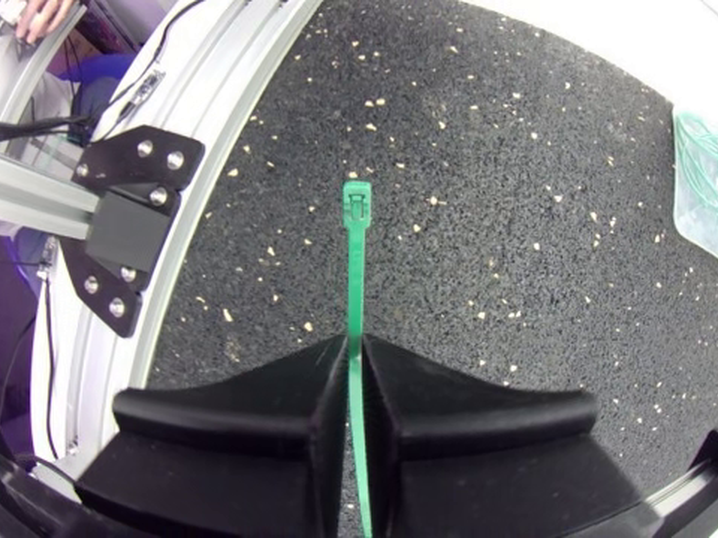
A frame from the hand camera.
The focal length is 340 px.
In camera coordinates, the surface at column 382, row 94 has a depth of 22.9 centimetres.
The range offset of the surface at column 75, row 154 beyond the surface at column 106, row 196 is 8.0 centimetres.
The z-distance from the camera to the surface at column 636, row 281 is 19.1 centimetres.
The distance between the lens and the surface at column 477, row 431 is 4.0 centimetres.
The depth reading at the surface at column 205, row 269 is 23.3 centimetres.
